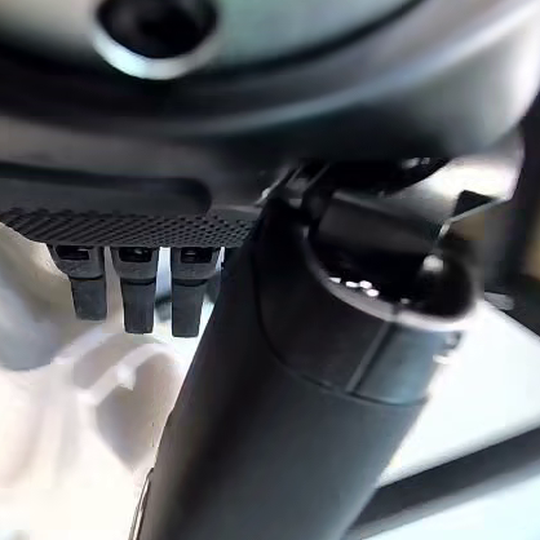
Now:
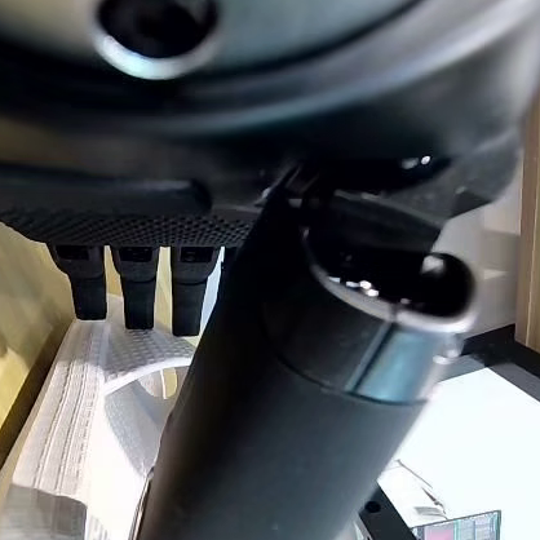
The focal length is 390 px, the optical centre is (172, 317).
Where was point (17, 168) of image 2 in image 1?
on the gripper
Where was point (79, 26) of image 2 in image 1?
on the gripper
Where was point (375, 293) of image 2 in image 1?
on the gripper
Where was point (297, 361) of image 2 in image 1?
on the gripper
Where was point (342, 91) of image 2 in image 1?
on the gripper
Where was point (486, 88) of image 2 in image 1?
on the gripper
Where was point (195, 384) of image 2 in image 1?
on the gripper
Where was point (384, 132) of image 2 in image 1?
on the gripper
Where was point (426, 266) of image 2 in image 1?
on the gripper
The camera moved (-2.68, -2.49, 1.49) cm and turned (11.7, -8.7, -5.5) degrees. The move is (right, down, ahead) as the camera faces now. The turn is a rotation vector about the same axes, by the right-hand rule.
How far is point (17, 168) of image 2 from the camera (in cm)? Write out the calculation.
In image 1: it moves with the camera, so can't triangulate
Depth ≈ 5.6 cm
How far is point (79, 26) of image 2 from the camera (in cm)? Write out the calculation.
In image 1: it moves with the camera, so can't triangulate
Depth ≈ 4.0 cm
